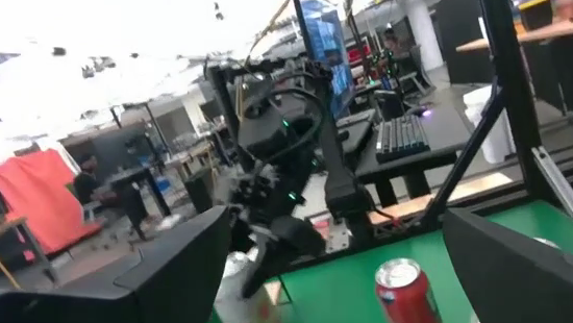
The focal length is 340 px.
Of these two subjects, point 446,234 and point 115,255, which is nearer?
point 446,234

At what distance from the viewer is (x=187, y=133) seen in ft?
17.24

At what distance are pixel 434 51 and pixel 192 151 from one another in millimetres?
3545

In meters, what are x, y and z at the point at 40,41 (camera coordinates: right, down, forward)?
(-2.567, -1.257, 3.657)

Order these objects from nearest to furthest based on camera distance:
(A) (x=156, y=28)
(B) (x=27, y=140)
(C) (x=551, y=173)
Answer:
(C) (x=551, y=173), (A) (x=156, y=28), (B) (x=27, y=140)

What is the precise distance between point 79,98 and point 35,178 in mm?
1258

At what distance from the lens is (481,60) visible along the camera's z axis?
3.89m

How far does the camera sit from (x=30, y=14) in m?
3.32

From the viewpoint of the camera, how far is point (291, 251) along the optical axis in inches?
15.81

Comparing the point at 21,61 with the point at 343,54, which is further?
the point at 21,61

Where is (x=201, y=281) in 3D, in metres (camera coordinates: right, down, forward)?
(-0.021, 0.030, 0.085)

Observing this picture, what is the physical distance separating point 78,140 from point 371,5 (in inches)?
176.78

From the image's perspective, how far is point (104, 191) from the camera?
430.5 centimetres

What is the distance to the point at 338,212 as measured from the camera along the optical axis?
692 mm

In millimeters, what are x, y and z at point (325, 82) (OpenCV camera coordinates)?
(80, -158, 677)

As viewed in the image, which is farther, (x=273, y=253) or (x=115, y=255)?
(x=115, y=255)

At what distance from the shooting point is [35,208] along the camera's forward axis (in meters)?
4.74

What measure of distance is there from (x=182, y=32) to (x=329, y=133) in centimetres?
430.9

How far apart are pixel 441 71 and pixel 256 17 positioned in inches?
100.93

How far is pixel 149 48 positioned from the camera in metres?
4.48

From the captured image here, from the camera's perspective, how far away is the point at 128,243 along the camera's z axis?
14.610ft

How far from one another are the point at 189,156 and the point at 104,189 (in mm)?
1080

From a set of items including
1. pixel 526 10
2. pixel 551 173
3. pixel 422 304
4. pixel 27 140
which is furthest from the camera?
pixel 27 140
